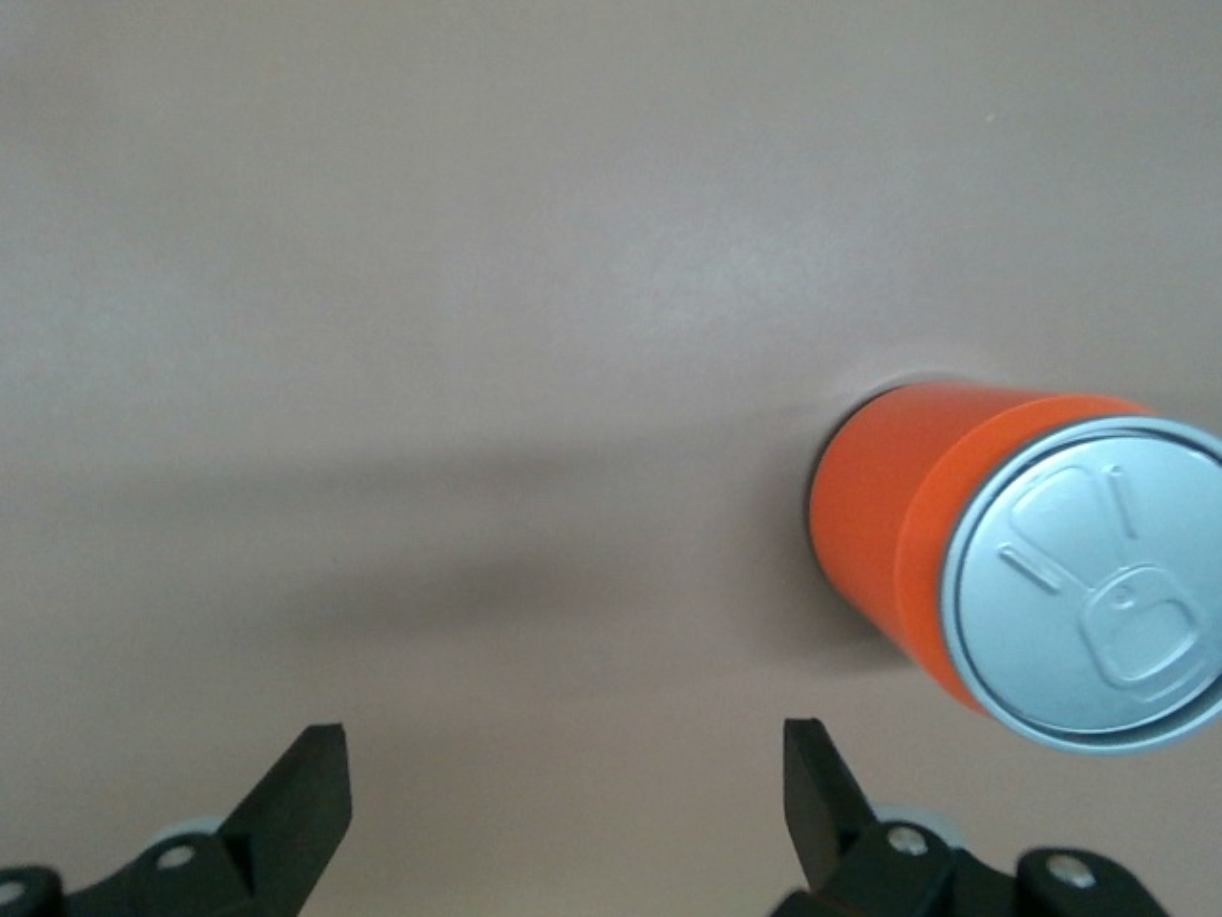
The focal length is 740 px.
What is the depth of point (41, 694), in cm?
56.1
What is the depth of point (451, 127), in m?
0.508
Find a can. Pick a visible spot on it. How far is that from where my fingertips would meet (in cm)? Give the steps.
Where the fingertips would meet: pixel (567, 730), depth ≈ 16.4 cm
Can: pixel (1028, 535), depth ≈ 34.5 cm
Forward = object depth − fingertip depth = 34.5 − 16.4 = 18.1 cm
Right of the fingertips ≈ 20.5 cm
Down from the fingertips ≈ -2.5 cm
Distance = √(forward² + right² + down²) = √(18.1² + 20.5² + (-2.5)²) = 27.5 cm
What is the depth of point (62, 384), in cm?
53.0
